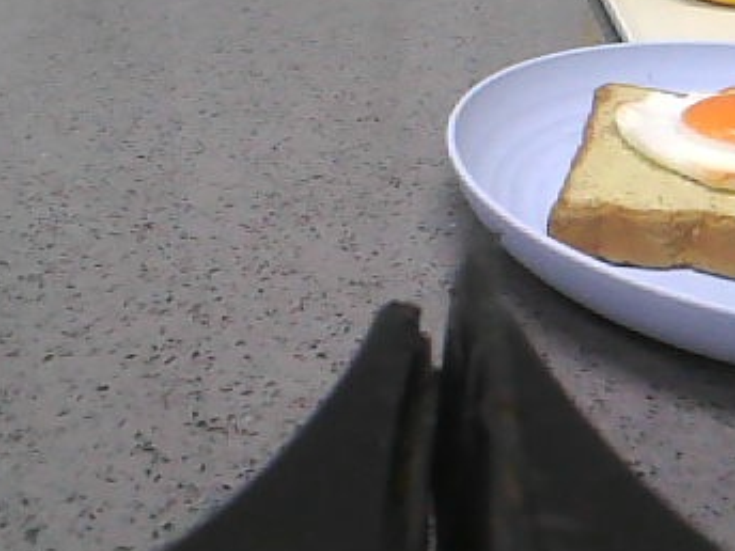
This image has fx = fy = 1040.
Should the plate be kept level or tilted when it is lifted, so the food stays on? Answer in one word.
Level

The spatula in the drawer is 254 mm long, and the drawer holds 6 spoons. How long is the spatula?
254 mm

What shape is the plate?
Round

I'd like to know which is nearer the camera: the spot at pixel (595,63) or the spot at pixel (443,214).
the spot at pixel (443,214)

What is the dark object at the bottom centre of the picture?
The gripper's fingers

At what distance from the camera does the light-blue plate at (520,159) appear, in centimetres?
36.2 centimeters

